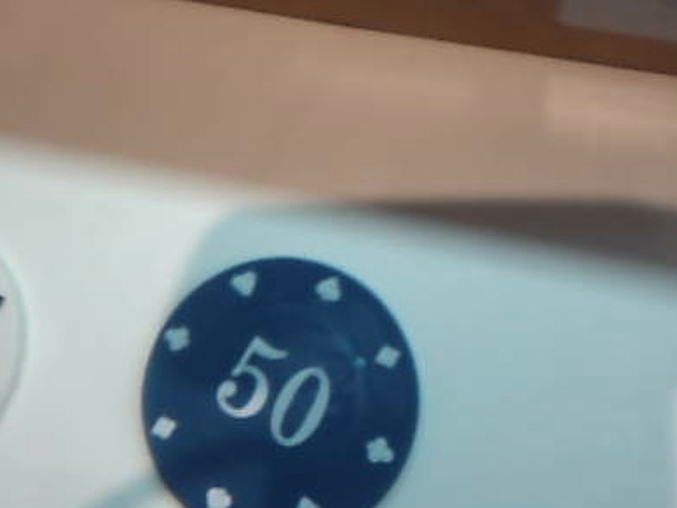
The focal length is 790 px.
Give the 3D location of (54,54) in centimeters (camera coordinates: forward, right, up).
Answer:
(12.7, -4.5, 3.2)

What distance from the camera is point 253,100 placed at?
0.395ft

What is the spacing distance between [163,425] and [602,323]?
0.062 meters

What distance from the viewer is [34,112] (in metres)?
0.125

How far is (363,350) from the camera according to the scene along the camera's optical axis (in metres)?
0.110

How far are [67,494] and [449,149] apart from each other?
0.073m

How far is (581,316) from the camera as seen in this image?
0.353 feet

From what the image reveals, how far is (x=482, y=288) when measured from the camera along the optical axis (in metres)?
0.110

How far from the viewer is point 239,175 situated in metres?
0.118

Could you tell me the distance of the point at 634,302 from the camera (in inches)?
4.21

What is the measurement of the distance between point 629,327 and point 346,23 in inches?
2.36

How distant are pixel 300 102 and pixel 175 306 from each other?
0.117ft

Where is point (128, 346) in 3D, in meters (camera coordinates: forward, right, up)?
(0.116, -0.030, -0.013)

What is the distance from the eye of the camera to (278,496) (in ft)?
0.352

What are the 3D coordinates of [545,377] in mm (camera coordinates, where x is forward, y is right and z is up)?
(107, 28, -17)

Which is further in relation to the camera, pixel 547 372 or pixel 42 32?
pixel 42 32

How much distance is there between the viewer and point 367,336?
0.110 metres

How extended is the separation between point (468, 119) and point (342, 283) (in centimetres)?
3.0

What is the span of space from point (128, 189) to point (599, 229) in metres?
0.069
